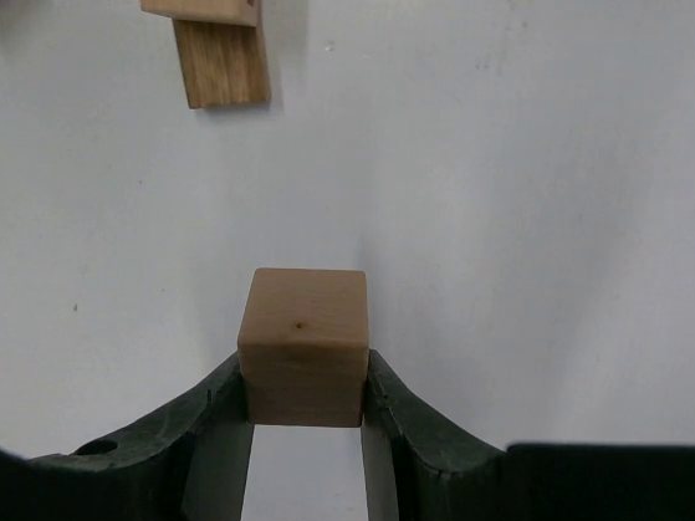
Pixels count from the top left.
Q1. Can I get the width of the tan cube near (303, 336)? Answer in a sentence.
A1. The width across the tan cube near (303, 336) works out to 3.1 cm.

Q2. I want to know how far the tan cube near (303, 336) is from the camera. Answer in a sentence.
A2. The tan cube near (303, 336) appears at a camera distance of 11.6 cm.

